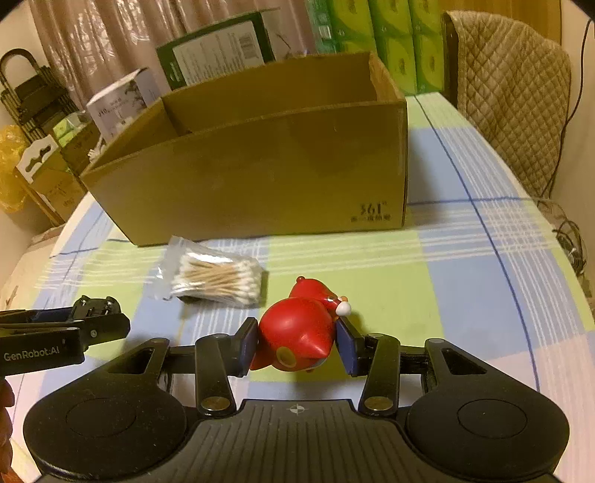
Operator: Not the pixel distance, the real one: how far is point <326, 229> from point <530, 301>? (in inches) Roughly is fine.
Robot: 8 in
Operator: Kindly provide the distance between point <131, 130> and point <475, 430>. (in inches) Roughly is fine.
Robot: 17 in
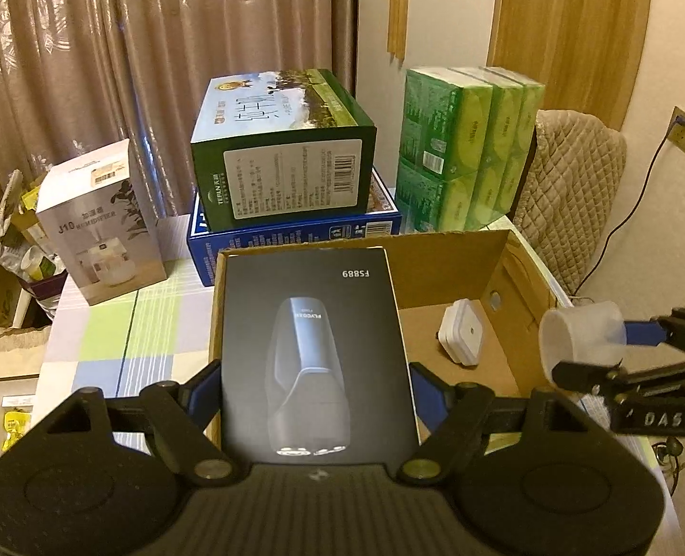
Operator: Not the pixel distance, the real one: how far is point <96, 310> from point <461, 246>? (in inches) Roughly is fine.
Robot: 20 in
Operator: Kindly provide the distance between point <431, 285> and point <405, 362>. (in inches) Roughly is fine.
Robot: 12 in
